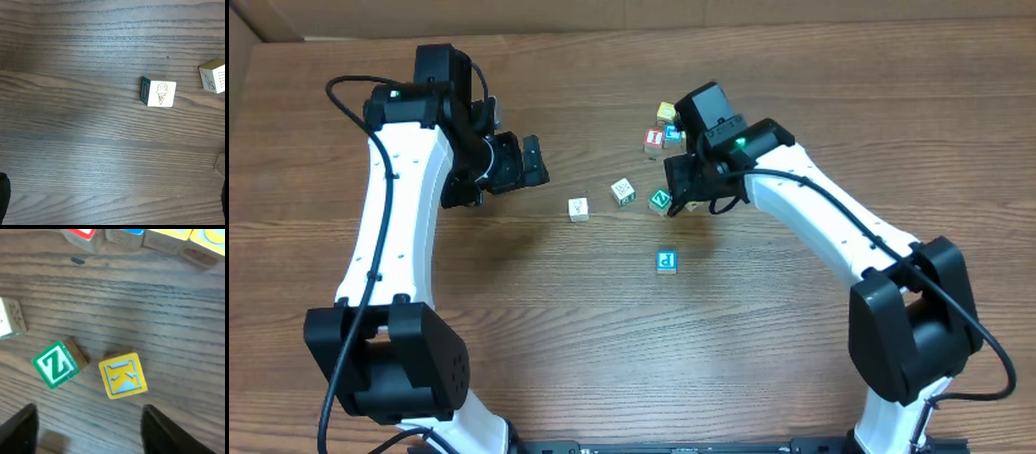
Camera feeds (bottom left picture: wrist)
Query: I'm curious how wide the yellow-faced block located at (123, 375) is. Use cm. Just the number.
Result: 2.9
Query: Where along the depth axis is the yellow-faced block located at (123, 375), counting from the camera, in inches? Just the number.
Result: 5.8
